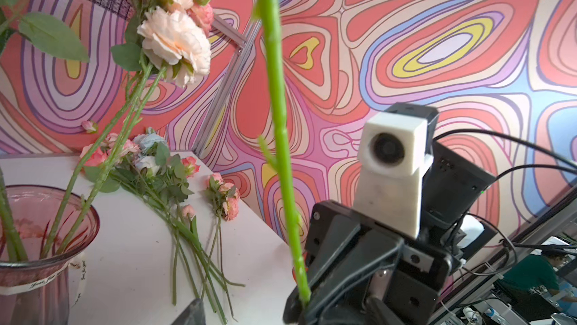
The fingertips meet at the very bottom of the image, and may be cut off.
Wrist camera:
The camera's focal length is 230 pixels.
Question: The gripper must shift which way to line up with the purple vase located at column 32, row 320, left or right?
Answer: Left

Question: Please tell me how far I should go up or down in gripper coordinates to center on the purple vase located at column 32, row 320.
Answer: 14.1 cm down

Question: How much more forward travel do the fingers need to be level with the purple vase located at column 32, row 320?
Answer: ~9.6 cm

